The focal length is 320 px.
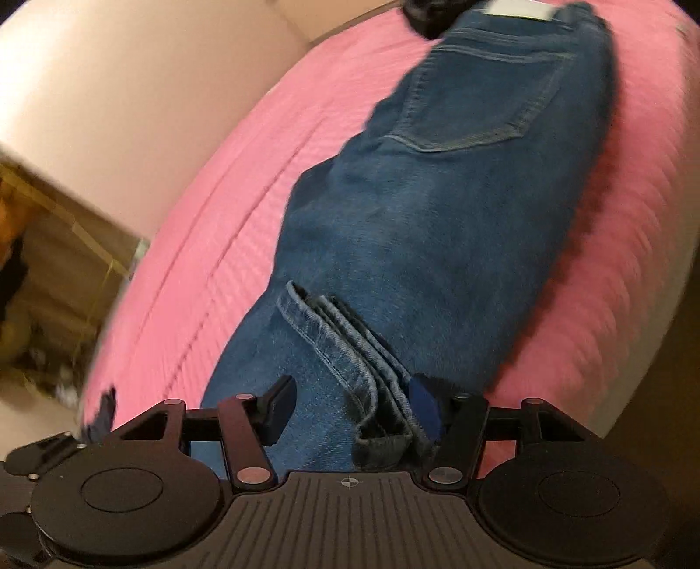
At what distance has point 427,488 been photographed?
0.055 metres

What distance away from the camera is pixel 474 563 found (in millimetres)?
35

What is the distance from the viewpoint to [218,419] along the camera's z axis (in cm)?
8.2

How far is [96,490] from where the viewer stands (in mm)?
40

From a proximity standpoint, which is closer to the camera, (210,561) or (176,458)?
(210,561)

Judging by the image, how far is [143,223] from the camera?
1102 millimetres

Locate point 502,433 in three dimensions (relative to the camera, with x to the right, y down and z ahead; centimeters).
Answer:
(4.3, 3.7, 7.7)

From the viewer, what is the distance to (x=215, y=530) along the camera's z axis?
0.041m

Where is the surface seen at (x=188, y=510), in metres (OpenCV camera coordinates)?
(-0.027, 0.037, 0.043)

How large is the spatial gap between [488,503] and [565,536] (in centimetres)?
1.7

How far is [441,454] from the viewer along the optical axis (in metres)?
0.063

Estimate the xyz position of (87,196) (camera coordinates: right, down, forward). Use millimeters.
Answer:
(-948, -372, 891)

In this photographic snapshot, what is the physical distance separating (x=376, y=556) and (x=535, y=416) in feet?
0.189

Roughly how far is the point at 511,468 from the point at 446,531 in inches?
0.82

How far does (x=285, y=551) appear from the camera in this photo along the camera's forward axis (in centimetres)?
3.9

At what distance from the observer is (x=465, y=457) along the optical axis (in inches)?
2.43

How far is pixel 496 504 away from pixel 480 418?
0.032 m

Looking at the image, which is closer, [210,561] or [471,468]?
[210,561]
